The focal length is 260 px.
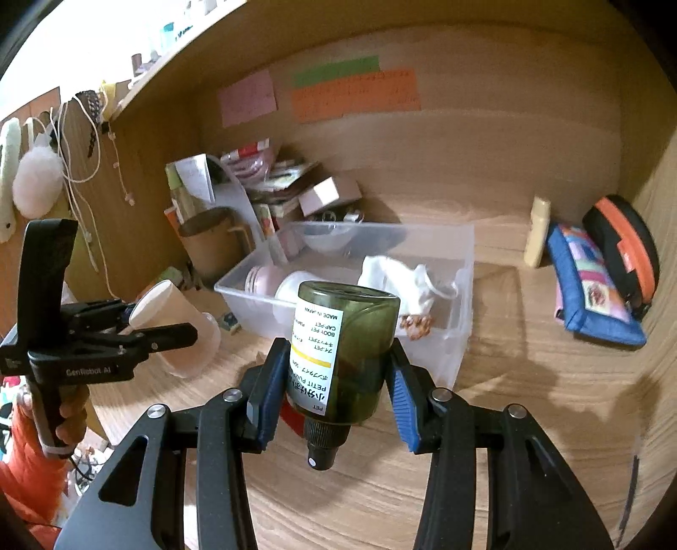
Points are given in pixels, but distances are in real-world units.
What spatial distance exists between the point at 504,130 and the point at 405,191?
0.177 metres

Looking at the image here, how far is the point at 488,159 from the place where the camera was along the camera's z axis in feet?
0.900

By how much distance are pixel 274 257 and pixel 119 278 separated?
1.011 feet

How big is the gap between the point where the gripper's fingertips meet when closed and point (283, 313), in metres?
0.112

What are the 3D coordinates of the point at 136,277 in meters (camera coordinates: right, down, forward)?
(-0.371, -0.006, 0.382)

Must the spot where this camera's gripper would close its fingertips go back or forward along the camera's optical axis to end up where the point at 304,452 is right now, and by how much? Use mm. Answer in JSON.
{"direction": "forward", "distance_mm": 44}

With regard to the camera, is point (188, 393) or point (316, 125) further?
point (316, 125)

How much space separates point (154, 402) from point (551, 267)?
54.9 centimetres

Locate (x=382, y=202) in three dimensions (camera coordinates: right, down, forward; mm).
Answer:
(74, -124, 389)

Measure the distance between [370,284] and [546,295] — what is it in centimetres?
22.9

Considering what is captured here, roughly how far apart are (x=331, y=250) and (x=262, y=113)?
27.6 centimetres

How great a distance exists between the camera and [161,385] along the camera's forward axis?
0.802 feet

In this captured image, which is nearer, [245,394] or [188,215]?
[245,394]

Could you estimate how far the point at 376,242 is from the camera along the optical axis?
319 mm

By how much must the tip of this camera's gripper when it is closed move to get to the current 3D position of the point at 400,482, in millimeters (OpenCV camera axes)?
(45, 107, 10)

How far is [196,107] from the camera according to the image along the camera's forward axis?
402 mm

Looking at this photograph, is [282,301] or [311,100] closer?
[282,301]

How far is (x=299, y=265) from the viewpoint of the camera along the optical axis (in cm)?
38.6

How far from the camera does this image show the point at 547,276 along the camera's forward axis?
0.268 m

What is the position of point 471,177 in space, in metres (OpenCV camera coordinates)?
(0.187, -0.143, 0.301)

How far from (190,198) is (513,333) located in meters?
0.504

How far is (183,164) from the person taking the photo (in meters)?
0.319

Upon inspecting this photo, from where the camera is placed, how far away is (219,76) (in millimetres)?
300

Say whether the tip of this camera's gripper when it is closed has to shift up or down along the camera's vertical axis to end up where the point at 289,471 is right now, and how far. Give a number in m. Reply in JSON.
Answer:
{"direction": "down", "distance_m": 0.111}

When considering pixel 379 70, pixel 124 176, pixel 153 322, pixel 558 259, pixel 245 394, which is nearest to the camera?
pixel 245 394

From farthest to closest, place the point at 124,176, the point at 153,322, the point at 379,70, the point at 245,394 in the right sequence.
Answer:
the point at 124,176, the point at 379,70, the point at 153,322, the point at 245,394

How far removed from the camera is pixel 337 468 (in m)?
0.158
